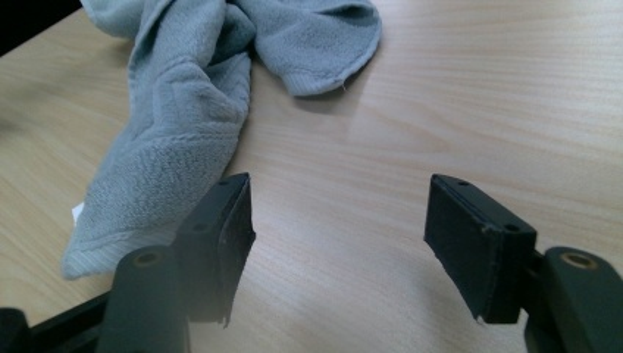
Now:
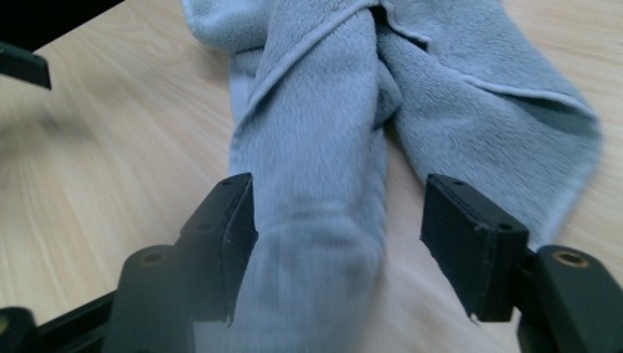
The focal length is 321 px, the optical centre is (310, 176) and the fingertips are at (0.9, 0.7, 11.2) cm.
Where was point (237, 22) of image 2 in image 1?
[130, 9]
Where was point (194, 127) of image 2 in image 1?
[109, 97]
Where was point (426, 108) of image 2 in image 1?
[270, 27]
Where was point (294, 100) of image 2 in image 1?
[168, 32]
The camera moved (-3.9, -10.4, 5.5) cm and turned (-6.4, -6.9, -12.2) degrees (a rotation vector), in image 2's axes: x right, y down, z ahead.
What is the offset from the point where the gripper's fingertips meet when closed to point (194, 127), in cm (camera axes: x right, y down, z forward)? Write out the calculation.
Same point in image 1: (109, 97)
Lens distortion: small
Without the rotation = (109, 97) rotated by (6.4, 6.9, 12.2) degrees = (176, 28)
Parallax in y = 28 - 127 = -99 px
Pixels from centre = 28 - 176 = -148 px
Depth = (focal length * move down - pixels from centre * move ahead) / parallax = (321 * (-10.4) - (-148) * 5.5) / (-99) = (-3338.4 - (-814)) / (-99) = -2524.4 / (-99) = 25.5 cm
Right of the camera = (x - centre x) * depth / focal length = (194 - 310) * 25.5 / 321 = -9.2 cm
Down from the camera = (y - centre y) * depth / focal length = (127 - 176) * 25.5 / 321 = -3.9 cm
Offset = (right, down, depth) - fingertips = (-9.2, -3.9, 25.5) - (0.9, 0.7, 11.2) = (-10.1, -4.6, 14.3) cm
Between the fingers? no
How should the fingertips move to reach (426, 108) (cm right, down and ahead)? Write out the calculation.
Same point in image 1: (270, 27)
Lens distortion: small
Without the rotation = (270, 27) rotated by (6.4, 6.9, 12.2) degrees = (346, -20)
Parallax in y = -20 - 108 = -128 px
Pixels from centre = -20 - 176 = -196 px
Depth = (focal length * move down - pixels from centre * move ahead) / parallax = (321 * (-10.4) - (-196) * 5.5) / (-128) = (-3338.4 - (-1078)) / (-128) = -2260.4 / (-128) = 17.7 cm
Right of the camera = (x - centre x) * depth / focal length = (426 - 310) * 17.7 / 321 = 6.4 cm
Down from the camera = (y - centre y) * depth / focal length = (108 - 176) * 17.7 / 321 = -3.7 cm
Offset = (right, down, depth) - fingertips = (6.4, -3.7, 17.7) - (0.9, 0.7, 11.2) = (5.5, -4.4, 6.5) cm
Between the fingers? no
